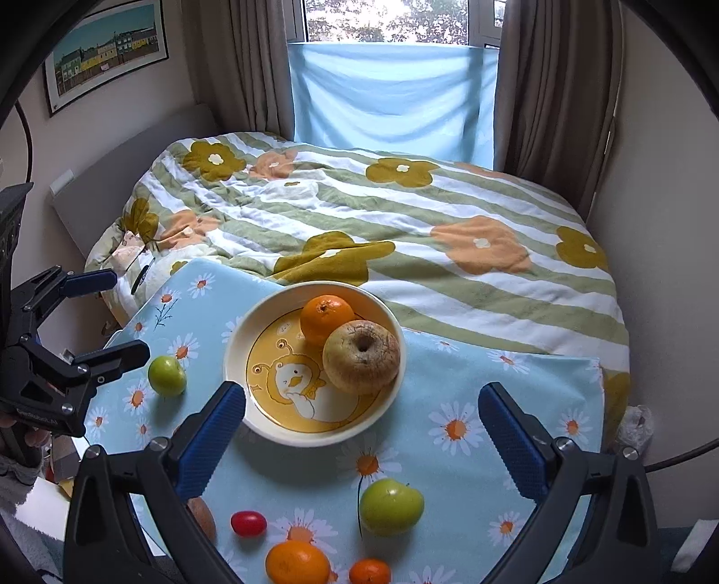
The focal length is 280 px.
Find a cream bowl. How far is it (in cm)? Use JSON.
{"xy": [234, 360], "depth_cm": 28.6}
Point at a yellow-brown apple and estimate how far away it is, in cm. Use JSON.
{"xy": [361, 356], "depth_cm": 23.8}
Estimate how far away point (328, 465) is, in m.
0.237
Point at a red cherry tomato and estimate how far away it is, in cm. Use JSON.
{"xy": [248, 524], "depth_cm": 17.7}
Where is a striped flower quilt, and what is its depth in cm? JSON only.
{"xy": [405, 216], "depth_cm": 78.1}
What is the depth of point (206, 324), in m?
0.352
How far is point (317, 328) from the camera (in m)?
0.285
